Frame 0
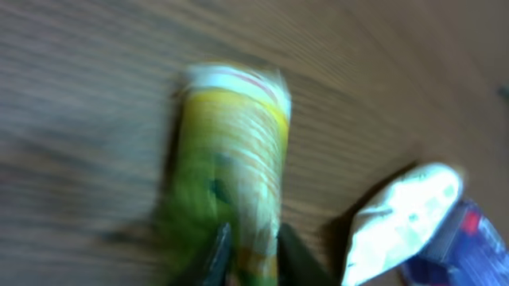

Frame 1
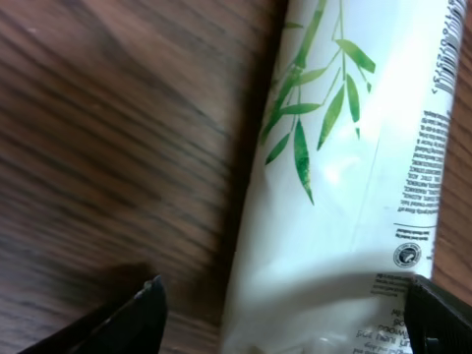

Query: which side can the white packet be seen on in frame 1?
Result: Right
